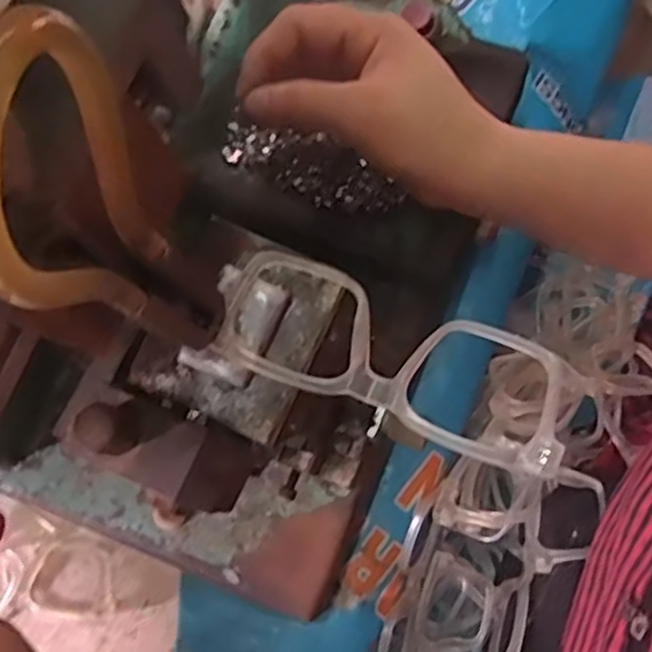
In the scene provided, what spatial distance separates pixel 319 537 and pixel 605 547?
15.6cm

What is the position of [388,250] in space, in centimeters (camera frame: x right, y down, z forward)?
(3.7, -4.4, 42.4)

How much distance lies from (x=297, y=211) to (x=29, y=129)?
10.15 inches

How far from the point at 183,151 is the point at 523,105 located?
0.740ft

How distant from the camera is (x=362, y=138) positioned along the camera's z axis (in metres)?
0.333

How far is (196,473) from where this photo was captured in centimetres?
28.0

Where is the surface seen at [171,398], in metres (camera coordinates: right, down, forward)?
(-0.059, 0.029, 0.288)

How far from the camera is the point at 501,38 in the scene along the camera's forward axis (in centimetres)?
48.4

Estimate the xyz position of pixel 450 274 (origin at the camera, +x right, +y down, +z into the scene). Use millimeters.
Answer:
(76, -31, 436)

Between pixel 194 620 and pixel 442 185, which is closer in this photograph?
pixel 442 185

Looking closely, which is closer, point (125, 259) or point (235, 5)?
point (125, 259)

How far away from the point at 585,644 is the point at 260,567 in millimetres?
178

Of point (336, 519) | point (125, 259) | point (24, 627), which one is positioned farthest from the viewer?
point (24, 627)

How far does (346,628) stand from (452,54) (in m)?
0.352

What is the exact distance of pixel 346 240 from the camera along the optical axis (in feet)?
1.396

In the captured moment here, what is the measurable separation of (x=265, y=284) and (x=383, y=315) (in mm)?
153

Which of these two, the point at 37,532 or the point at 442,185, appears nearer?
the point at 442,185

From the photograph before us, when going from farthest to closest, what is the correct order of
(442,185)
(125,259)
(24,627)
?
(24,627) → (442,185) → (125,259)

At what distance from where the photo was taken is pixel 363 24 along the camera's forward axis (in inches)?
13.38

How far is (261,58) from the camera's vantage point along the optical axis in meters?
0.346

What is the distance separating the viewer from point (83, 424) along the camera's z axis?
0.269m

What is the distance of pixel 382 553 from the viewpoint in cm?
43.3

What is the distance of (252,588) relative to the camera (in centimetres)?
40.1
